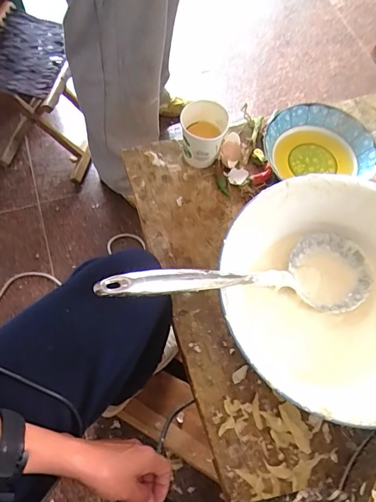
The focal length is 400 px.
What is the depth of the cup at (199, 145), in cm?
60.2
